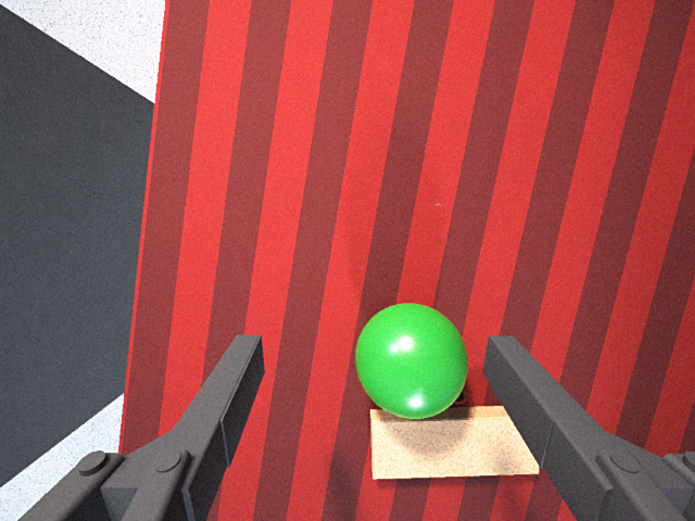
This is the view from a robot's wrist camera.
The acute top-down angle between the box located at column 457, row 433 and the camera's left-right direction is 1 degree.
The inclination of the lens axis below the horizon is 84 degrees.
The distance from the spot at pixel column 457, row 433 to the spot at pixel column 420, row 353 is 3.3 inches.
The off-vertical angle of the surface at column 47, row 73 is 0 degrees.
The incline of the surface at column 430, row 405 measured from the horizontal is 27 degrees.
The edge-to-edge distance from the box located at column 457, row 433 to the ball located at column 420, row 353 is 0.7 inches.
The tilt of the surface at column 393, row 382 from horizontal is 25 degrees.
